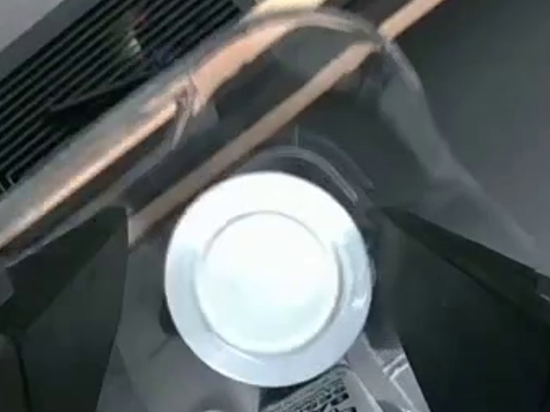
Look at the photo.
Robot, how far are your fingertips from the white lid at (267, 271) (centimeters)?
2.0 cm

